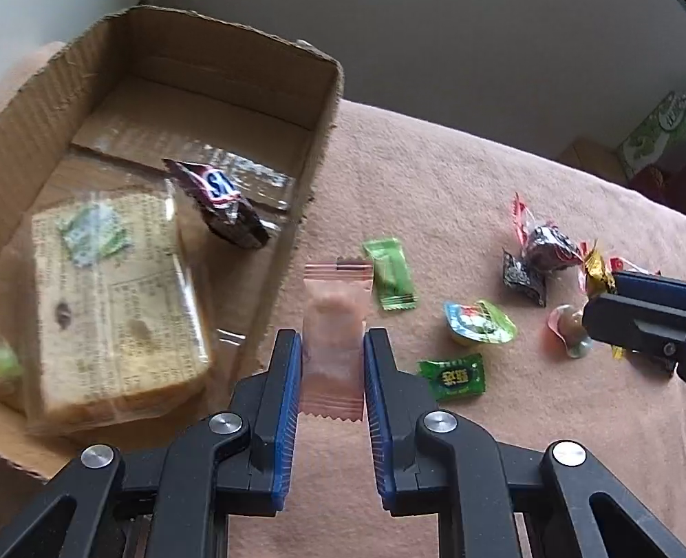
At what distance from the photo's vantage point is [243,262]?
228 millimetres

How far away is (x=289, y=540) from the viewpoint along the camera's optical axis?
0.575 ft

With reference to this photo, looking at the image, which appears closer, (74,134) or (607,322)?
(607,322)

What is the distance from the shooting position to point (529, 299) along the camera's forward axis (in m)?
0.282

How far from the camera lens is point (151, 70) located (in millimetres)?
255

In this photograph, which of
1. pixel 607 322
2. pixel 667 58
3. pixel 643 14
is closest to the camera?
pixel 607 322

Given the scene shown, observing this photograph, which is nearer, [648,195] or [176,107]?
[176,107]

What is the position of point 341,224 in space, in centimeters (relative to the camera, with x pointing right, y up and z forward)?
(-0.1, 3.3, 26.1)

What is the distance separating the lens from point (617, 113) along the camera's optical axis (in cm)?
78.6

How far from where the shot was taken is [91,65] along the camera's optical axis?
8.34 inches

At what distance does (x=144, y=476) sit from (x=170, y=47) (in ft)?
0.890

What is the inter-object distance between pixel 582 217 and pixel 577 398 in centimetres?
17.1

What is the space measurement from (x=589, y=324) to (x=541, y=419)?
132mm

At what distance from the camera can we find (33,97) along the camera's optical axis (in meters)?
0.173

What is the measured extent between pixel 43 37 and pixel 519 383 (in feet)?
1.634

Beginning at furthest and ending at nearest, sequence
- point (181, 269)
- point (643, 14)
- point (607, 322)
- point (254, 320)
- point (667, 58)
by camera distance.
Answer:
point (667, 58)
point (643, 14)
point (254, 320)
point (181, 269)
point (607, 322)

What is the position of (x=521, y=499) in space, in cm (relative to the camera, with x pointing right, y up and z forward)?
(3.4, -4.3, 6.9)

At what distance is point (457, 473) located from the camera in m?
0.067

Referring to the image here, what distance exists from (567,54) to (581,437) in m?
0.743

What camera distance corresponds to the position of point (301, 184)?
0.247 meters

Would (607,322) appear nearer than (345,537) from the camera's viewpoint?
Yes

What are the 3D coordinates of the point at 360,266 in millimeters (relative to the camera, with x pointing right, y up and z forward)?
(5, 4, 127)

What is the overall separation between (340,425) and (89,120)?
244 millimetres
